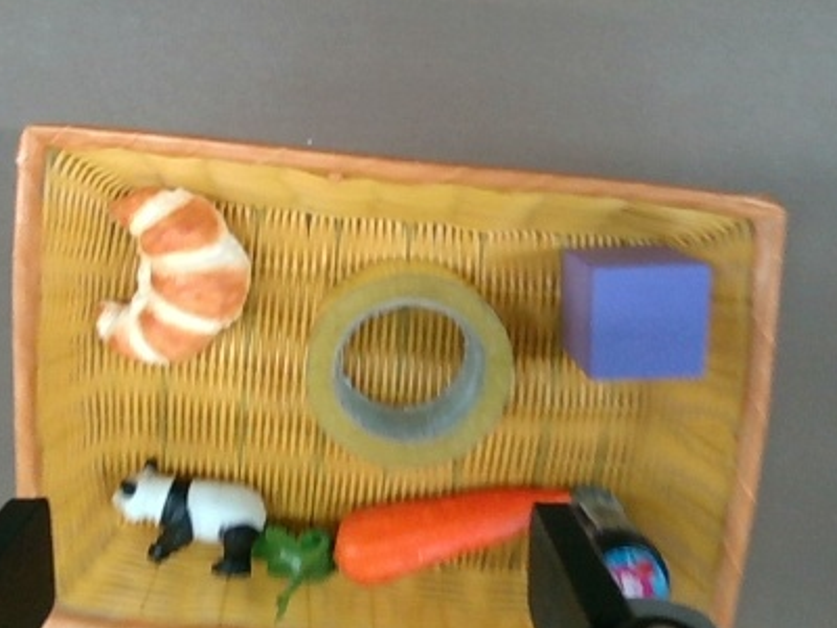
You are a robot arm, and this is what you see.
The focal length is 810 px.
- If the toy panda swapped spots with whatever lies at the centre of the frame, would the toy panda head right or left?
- Right.
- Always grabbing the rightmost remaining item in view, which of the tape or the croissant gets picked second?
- The croissant.
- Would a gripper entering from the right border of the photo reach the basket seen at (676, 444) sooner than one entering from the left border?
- Yes.
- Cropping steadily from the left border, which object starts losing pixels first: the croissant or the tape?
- The croissant.
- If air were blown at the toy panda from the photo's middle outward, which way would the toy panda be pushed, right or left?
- Left.
